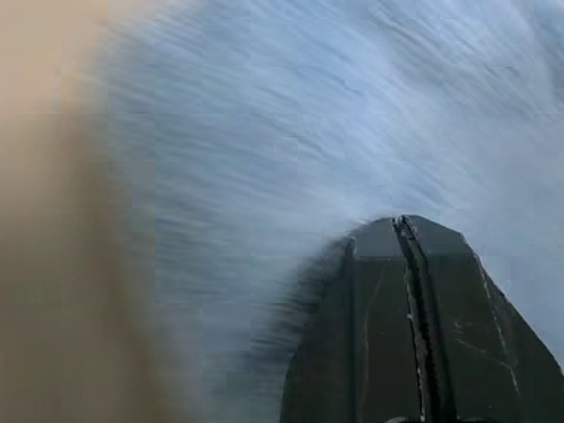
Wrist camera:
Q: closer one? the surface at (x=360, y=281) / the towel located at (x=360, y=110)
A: the surface at (x=360, y=281)
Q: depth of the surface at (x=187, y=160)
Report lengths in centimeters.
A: approximately 9.3 centimeters
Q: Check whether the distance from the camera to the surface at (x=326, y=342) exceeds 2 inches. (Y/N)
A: Y
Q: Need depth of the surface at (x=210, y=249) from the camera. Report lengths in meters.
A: approximately 0.088 meters
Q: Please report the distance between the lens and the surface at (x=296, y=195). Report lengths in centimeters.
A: approximately 9.3 centimeters
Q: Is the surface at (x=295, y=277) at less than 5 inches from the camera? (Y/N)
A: Y
